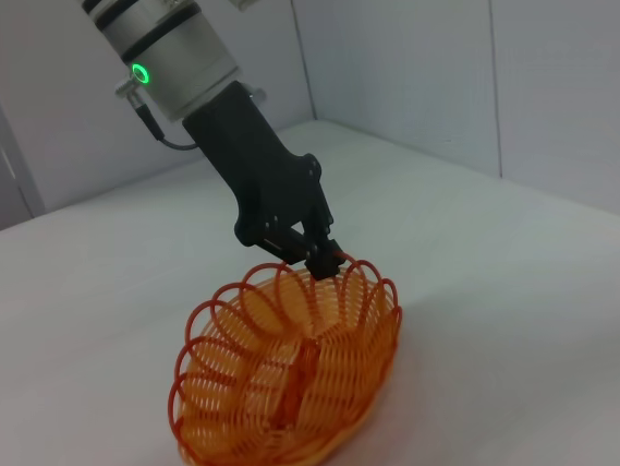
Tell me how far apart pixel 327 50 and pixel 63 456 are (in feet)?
2.097

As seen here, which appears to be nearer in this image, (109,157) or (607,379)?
(607,379)

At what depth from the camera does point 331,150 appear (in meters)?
0.866

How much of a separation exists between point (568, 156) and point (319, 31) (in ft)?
1.415

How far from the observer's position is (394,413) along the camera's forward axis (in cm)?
40.6

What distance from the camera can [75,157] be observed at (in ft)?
2.874

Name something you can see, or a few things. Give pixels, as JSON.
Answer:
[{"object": "basket", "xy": [292, 383]}]

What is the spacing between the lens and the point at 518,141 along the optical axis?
64.4 centimetres

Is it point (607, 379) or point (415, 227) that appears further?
point (415, 227)

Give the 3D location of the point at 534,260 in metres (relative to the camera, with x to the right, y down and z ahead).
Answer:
(0.180, 0.022, 0.525)

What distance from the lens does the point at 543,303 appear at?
0.471 metres

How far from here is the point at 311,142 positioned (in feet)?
2.993

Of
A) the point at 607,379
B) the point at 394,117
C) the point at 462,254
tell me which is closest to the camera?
the point at 607,379

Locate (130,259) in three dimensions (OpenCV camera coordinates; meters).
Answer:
(-0.186, 0.027, 0.692)

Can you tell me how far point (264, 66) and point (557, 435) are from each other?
0.723 m

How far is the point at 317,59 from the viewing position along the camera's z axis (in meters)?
0.940

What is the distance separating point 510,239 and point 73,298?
408 millimetres

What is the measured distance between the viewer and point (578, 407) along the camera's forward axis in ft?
1.240
